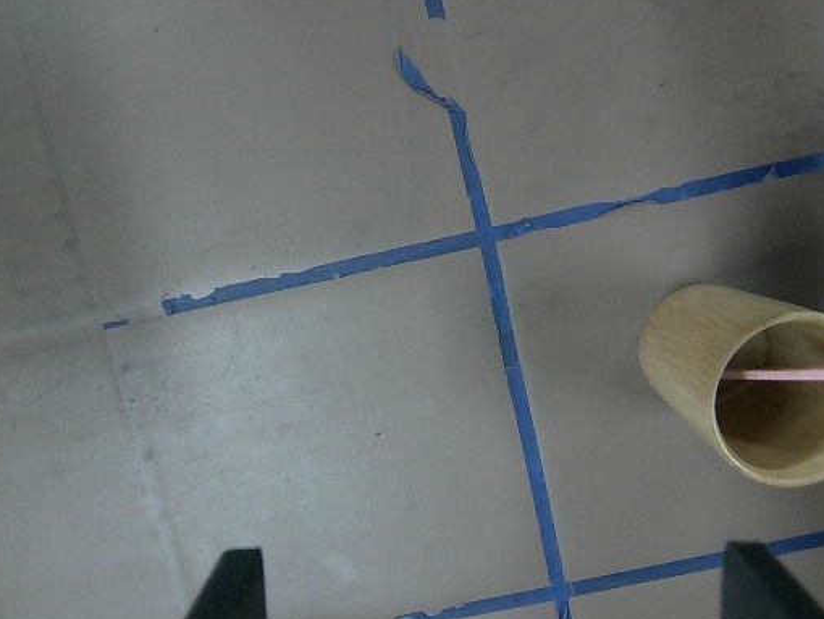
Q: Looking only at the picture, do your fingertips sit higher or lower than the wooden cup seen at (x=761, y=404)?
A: In the picture, the fingertips appear lower than the wooden cup seen at (x=761, y=404).
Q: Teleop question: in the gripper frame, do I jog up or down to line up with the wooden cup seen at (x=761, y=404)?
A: For pointing at the wooden cup seen at (x=761, y=404), the required vertical shift in the gripper frame is down.
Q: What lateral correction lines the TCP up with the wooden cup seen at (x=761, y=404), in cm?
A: The off-center distance of the wooden cup seen at (x=761, y=404) from the gripper centerline is 17.8 cm right.
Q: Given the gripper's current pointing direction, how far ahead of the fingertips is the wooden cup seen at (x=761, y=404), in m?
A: The axial distance from the jaws to the wooden cup seen at (x=761, y=404) is 0.272 m.
